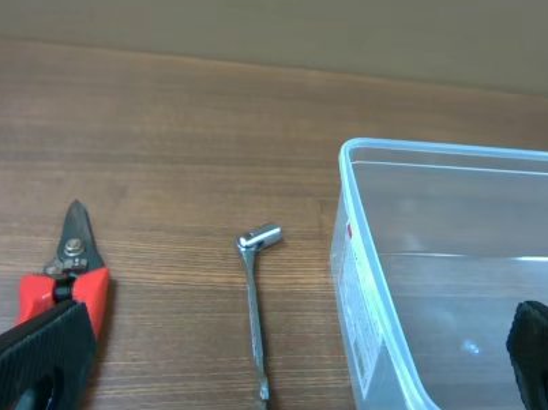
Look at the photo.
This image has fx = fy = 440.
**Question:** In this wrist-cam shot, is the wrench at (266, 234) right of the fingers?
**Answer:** nope

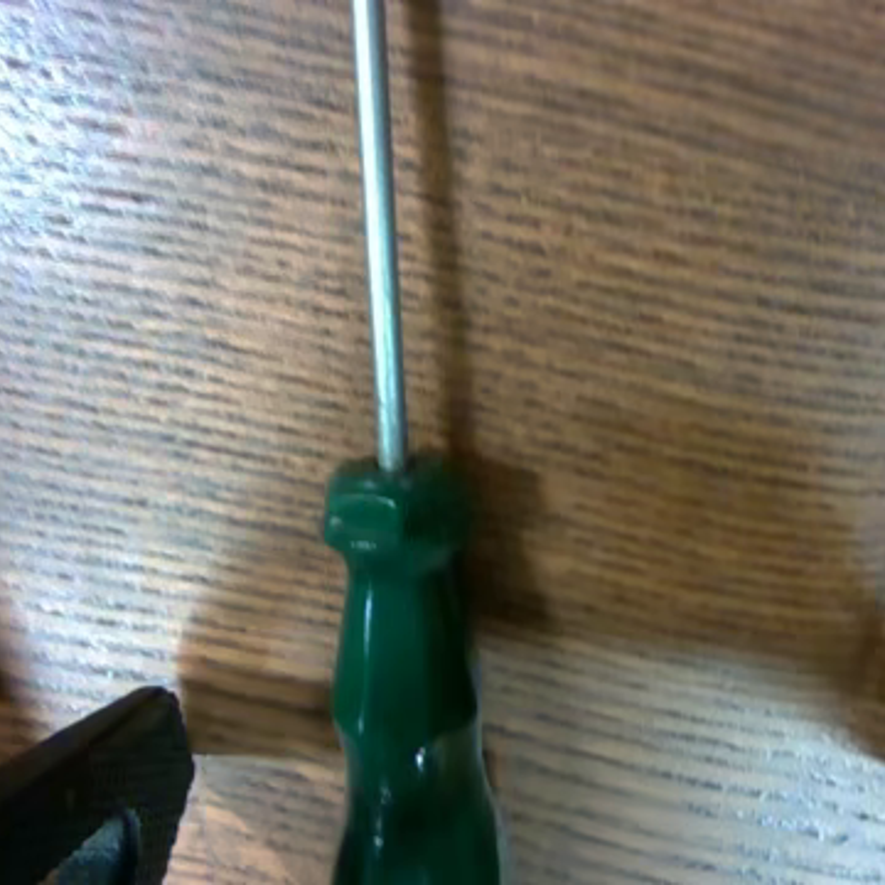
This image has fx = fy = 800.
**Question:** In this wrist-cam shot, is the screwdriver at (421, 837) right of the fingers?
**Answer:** nope

